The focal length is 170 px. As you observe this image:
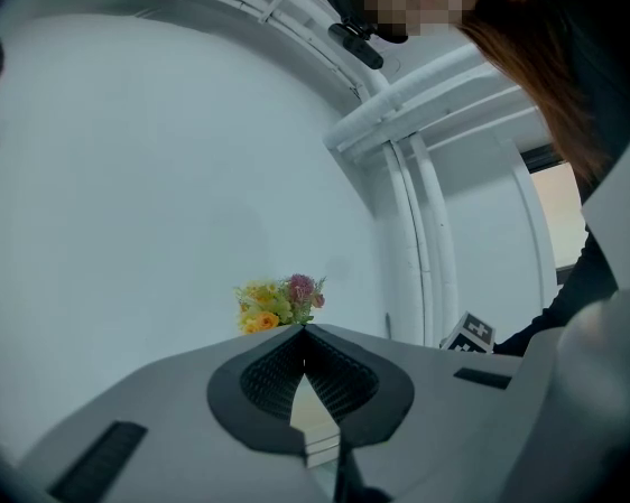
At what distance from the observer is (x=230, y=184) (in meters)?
0.558

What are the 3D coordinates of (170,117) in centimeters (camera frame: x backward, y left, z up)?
(-39.9, 53.8, 51.2)

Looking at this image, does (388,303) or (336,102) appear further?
(336,102)

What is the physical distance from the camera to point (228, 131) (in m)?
0.569

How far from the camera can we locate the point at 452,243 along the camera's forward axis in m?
0.772

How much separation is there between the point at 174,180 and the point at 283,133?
2.057 feet

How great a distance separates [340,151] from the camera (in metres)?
1.179

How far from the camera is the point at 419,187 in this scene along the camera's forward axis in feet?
3.411

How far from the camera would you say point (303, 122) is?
3.074 ft

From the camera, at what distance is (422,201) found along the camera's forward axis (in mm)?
1027

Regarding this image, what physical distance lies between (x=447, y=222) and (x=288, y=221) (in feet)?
2.745

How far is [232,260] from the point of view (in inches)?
20.79

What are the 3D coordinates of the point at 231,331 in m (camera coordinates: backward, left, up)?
(-0.479, 0.264, -0.260)

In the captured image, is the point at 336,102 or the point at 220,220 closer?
the point at 220,220

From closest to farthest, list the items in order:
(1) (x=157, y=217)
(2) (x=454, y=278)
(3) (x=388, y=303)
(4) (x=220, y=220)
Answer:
1. (1) (x=157, y=217)
2. (4) (x=220, y=220)
3. (2) (x=454, y=278)
4. (3) (x=388, y=303)

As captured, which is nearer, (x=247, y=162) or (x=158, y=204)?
(x=158, y=204)

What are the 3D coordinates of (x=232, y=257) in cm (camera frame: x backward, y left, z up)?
(-53.0, 27.7, -2.1)

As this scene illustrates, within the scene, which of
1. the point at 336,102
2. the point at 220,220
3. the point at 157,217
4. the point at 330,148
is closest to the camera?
the point at 157,217

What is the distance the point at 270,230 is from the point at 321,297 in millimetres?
361

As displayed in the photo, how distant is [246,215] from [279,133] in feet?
1.758

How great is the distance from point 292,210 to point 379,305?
910 millimetres

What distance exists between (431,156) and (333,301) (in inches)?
50.01

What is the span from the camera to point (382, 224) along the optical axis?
51.76 inches
